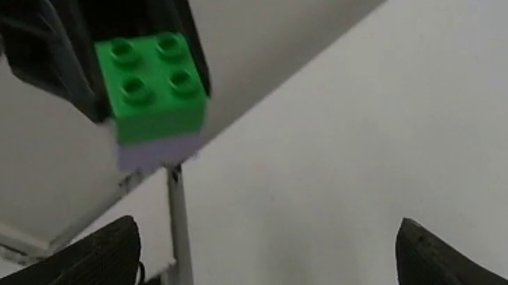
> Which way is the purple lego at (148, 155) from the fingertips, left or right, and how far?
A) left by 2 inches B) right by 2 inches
A)
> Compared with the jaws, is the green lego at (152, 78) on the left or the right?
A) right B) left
B)
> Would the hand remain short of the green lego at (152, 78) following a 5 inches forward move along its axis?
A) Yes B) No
B)
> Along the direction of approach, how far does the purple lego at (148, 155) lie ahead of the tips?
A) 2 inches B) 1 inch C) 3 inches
A)
